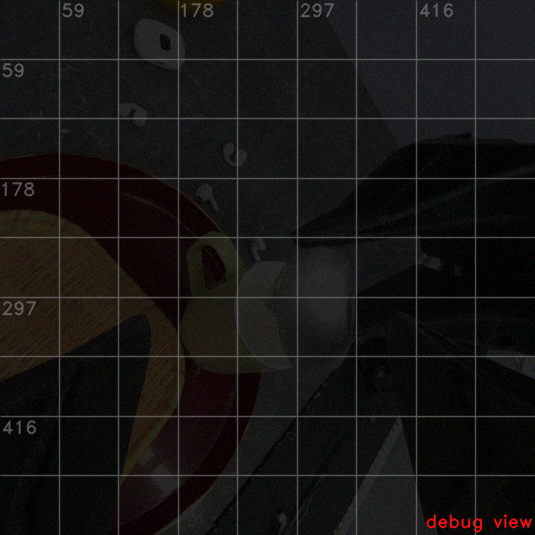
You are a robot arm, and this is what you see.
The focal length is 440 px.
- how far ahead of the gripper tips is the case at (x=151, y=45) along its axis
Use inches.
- ~14.5 in
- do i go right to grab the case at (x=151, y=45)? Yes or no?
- no
